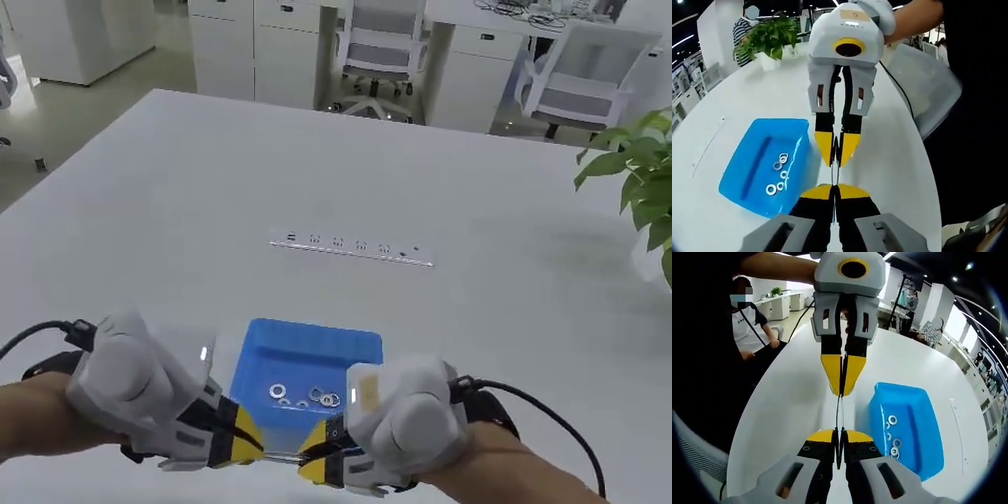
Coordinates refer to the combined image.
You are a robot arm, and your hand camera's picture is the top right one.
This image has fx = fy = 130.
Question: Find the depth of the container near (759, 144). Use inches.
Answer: 8.9 in.

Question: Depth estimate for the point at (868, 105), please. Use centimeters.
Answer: 15.1 cm.

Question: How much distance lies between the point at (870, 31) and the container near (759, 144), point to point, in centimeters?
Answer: 26.5 cm.

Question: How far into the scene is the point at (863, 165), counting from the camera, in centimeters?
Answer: 21.3 cm.

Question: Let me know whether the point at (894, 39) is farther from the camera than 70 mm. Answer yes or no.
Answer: Yes.

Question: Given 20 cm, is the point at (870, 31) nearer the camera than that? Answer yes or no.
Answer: Yes.

